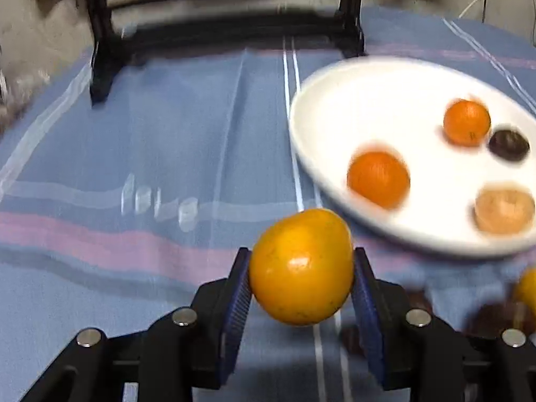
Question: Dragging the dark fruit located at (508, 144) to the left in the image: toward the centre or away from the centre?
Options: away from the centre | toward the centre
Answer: toward the centre

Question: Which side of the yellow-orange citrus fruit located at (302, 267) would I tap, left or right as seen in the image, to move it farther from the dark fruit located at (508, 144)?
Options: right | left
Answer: right

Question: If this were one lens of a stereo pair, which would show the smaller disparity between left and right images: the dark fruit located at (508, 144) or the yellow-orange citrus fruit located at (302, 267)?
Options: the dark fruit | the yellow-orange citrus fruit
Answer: the dark fruit

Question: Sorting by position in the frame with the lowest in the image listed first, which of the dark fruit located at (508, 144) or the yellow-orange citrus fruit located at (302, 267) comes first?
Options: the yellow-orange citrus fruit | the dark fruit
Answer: the yellow-orange citrus fruit

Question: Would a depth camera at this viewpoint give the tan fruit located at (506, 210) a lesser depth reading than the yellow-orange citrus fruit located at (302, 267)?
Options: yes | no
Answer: no

